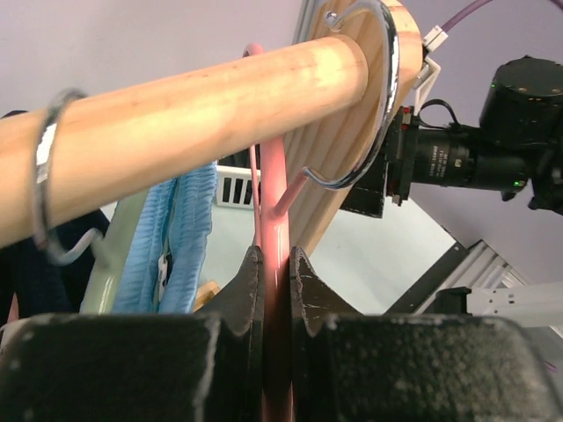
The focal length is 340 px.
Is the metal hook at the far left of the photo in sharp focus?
No, the hook at the far left looks blurry.
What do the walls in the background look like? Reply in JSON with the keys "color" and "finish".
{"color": "pale greyish lavender", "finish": "plain"}
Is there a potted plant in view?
No, there isn't.
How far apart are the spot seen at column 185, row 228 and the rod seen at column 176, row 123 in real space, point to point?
The Euclidean distance from the spot seen at column 185, row 228 to the rod seen at column 176, row 123 measures 6.7 inches.
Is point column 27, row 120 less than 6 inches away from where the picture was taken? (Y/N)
Y
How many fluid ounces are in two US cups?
Two US cups equal 16 US fluid ounces.
